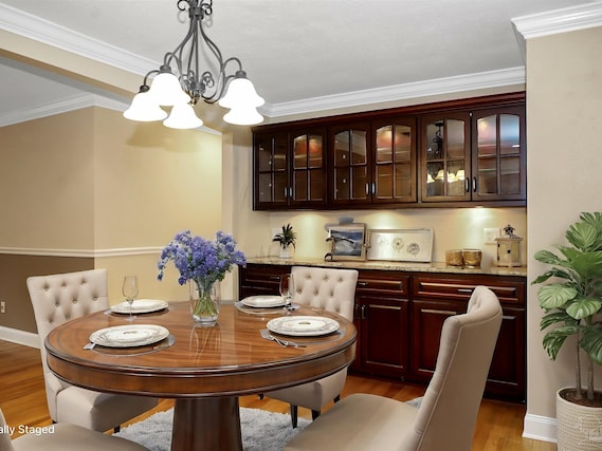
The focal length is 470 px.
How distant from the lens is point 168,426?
2.94 meters

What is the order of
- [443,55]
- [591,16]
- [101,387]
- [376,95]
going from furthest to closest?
[376,95]
[443,55]
[591,16]
[101,387]

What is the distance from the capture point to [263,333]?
6.10ft

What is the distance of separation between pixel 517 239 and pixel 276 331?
252cm

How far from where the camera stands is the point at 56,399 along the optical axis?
219 centimetres

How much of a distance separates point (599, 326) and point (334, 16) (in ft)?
7.40

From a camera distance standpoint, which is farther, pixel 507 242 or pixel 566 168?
pixel 507 242

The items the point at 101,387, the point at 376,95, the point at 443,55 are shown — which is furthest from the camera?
the point at 376,95

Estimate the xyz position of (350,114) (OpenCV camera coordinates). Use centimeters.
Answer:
(45, -100, 423)

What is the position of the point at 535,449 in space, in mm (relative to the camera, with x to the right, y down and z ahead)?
(1354, 1294, 2708)

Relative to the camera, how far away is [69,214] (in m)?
4.61

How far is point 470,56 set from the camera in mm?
3392

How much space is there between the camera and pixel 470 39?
308 cm

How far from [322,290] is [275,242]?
86.2 inches

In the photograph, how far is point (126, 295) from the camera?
7.01 ft

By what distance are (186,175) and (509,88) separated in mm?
3518

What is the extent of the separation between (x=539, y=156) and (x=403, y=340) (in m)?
1.70

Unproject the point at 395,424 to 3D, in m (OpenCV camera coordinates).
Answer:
(0.37, 0.77, 1.82)

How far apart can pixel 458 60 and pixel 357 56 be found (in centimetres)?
78

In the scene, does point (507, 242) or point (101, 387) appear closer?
point (101, 387)

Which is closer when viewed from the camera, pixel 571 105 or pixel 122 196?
pixel 571 105

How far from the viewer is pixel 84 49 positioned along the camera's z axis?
3069 millimetres

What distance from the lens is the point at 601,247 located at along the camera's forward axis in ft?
8.21
